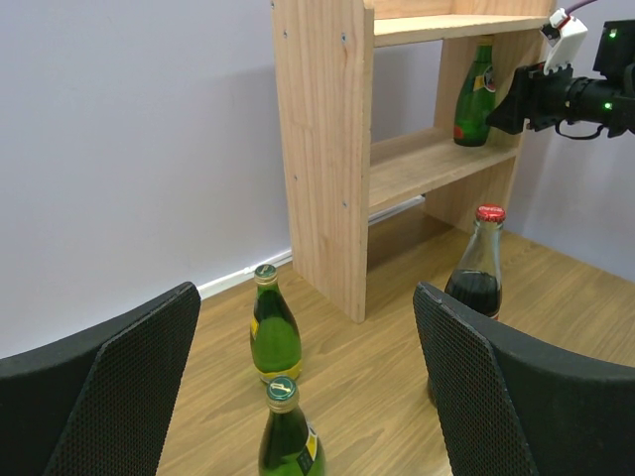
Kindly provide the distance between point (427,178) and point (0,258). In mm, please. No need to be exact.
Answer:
Straight-line distance, point (427,178) to point (0,258): 626 mm.
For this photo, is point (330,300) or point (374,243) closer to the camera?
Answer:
Between point (374,243) and point (330,300), the nearer to the camera turns out to be point (330,300).
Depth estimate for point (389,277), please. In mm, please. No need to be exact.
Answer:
The camera sees point (389,277) at a depth of 750 mm.
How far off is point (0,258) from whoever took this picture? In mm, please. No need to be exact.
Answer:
Looking through the camera, point (0,258) is about 529 mm away.
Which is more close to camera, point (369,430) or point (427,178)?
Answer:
Between point (369,430) and point (427,178), the one that comes first in depth is point (369,430).
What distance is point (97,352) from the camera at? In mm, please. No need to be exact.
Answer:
Point (97,352) sits 84 mm from the camera.
